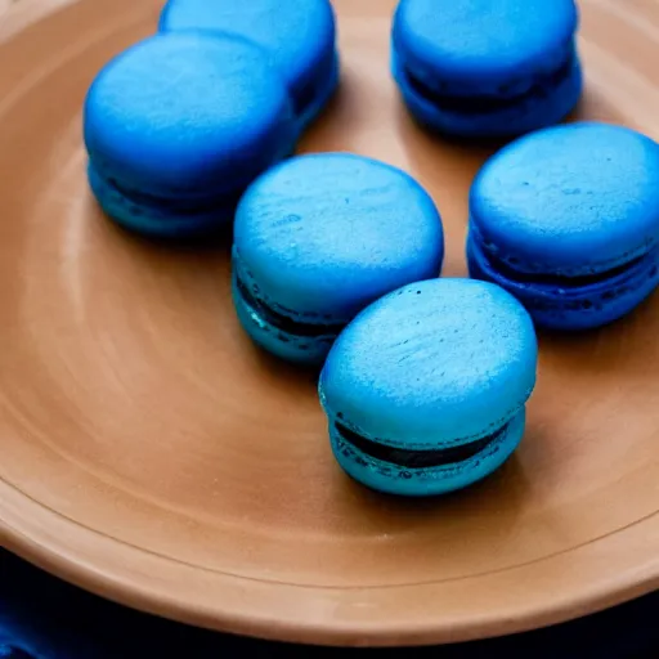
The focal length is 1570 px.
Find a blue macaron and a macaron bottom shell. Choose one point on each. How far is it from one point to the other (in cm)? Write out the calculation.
Blue macaron: pixel (430, 388), depth ≈ 31.9 cm
Macaron bottom shell: pixel (427, 475), depth ≈ 32.6 cm
Offset in the image plane ≈ 1.8 cm
Depth offset = 32.6 - 31.9 = 0.7 cm
Straight-line distance = √(offset in the image plane² + depth offset²) = √(1.8² + 0.7²) = 1.9 cm
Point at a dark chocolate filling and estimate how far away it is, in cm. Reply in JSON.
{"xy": [559, 277], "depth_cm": 35.4}
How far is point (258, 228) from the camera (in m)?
0.353
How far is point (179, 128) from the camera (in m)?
0.373
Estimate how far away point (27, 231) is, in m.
0.389
